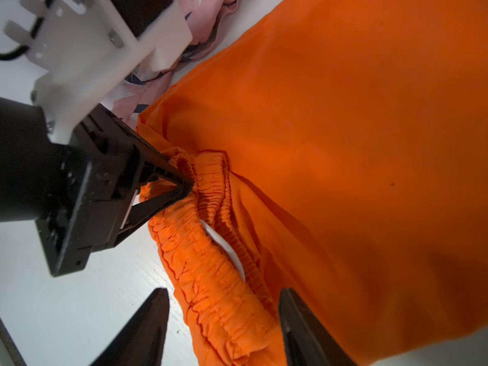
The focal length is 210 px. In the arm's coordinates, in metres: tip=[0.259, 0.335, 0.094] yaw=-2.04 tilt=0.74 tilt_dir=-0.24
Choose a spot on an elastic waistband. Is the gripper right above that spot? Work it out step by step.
Elastic waistband: at (213, 253)
Going straight down, the gripper lands at: (236, 279)
Error right in the picture ~ -0.017 m
Error up in the picture ~ 0.015 m
Picture right, in the arm's axes = (cos(yaw), sin(yaw)) = (cos(-2.04), sin(-2.04)) = (-0.452, -0.892)
Picture up, in the arm's axes = (-sin(yaw), cos(yaw)) = (0.892, -0.452)
Move = error right * picture right + error up * picture up = -0.017 * (-0.452, -0.892) + 0.015 * (0.892, -0.452) = (0.021, 0.008) m
Target = tip + move = (0.259, 0.335) + (0.021, 0.008) = (0.280, 0.343) m
Length of the move = sqrt(0.021**2 + 0.008**2) = 0.022 m
Lined up (within 0.02 m)? 0.022 >= 0.02, so no
